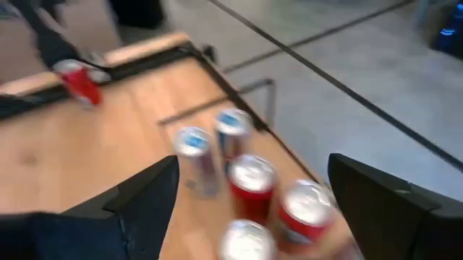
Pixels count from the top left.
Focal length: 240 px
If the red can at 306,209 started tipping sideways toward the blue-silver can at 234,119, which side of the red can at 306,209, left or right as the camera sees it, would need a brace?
left

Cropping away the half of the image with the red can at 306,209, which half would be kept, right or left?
left

